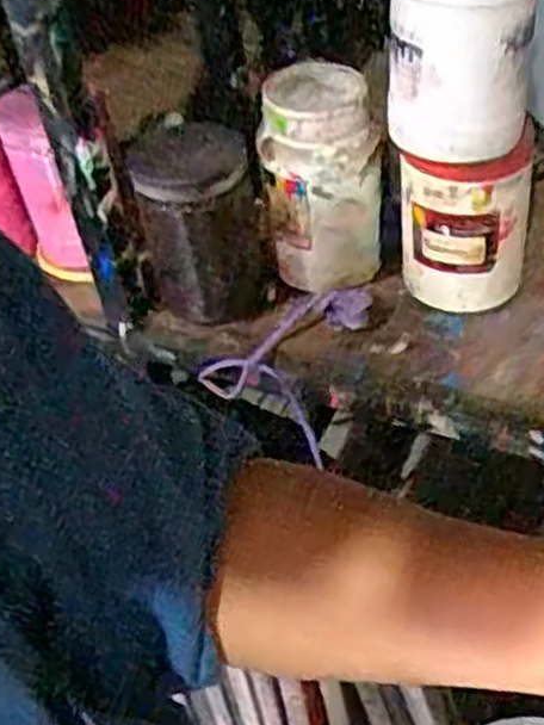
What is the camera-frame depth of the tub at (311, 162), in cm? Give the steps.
Edges: (308, 59), (345, 288)
Physical size across the line of sight ≈ 19.4 cm
Apparent size = √((345 − 308)² + (288 − 59)²) = 232 px
Focal length ≈ 920 px
Distance = focal length × physical size / apparent size = 920 × 19.4 / 232 = 76.9 cm
